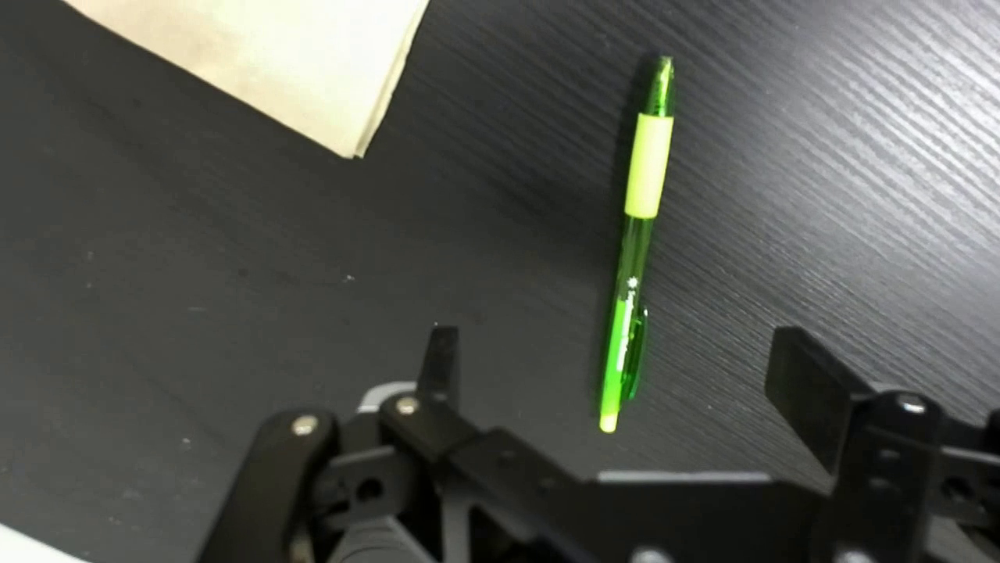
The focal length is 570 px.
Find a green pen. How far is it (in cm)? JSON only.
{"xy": [637, 244], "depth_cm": 19.2}
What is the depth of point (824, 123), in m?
0.177
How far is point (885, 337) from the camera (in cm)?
20.7
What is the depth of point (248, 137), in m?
0.195
